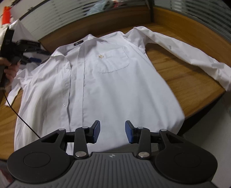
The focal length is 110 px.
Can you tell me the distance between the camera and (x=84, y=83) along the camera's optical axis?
0.993 ft

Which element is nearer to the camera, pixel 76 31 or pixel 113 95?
pixel 113 95

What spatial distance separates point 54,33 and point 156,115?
1.912 feet

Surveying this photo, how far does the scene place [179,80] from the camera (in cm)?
25.9

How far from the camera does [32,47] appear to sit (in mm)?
400

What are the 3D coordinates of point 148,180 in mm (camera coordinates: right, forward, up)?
(15, 36, -37)

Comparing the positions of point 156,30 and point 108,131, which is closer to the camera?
point 108,131

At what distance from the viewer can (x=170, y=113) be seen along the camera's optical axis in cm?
20.1

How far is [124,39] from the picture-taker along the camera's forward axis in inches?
15.39

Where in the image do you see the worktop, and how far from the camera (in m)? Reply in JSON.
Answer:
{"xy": [180, 75], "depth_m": 0.267}

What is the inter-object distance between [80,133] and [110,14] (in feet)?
1.92

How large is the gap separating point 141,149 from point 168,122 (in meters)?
0.16

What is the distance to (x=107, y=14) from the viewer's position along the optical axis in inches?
16.86

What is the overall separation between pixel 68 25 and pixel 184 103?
586 mm

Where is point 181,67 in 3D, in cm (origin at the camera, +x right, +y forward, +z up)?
(20.4, 28.1, 9.6)

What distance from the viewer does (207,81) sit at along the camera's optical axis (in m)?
0.23

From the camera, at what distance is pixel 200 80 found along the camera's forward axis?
0.24 meters

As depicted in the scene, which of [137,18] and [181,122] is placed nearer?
[181,122]
